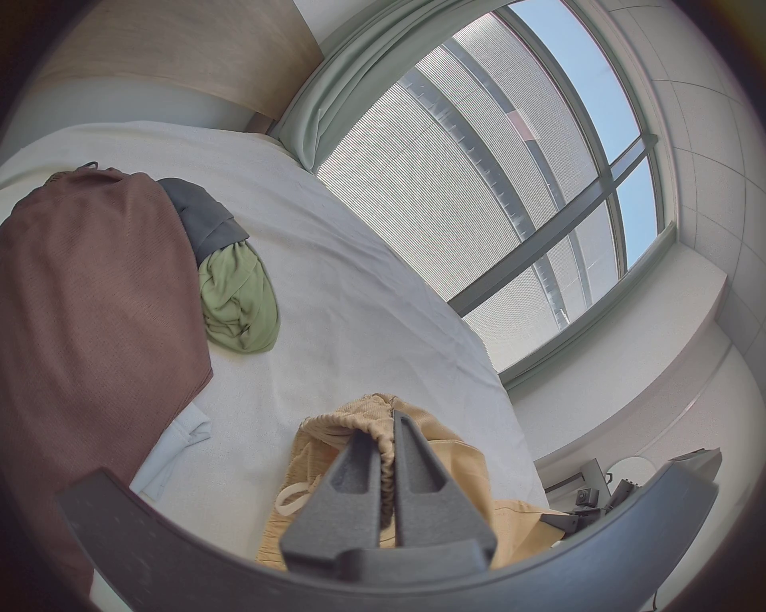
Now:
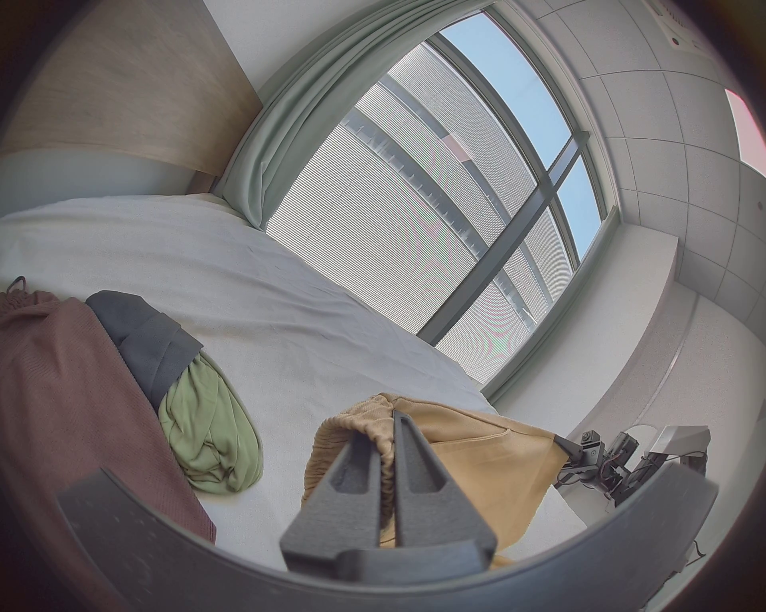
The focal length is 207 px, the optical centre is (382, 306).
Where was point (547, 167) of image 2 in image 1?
[610, 162]
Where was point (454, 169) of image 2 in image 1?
[515, 147]
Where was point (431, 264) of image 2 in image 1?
[474, 234]
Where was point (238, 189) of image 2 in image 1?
[294, 132]
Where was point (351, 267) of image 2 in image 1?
[393, 223]
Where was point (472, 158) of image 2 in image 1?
[536, 138]
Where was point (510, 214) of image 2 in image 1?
[565, 200]
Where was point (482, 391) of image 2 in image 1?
[500, 374]
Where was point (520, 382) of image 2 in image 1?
[538, 377]
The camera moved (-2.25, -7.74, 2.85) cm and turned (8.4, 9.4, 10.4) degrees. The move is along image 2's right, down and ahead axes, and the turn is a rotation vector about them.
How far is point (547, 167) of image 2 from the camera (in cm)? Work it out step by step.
Same point in image 1: (610, 162)
Lens distortion: too large to triangulate
Depth by eye ≈ 129.6 cm
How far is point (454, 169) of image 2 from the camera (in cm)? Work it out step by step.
Same point in image 1: (515, 147)
Lens distortion: too large to triangulate
Depth by eye ≈ 111.1 cm
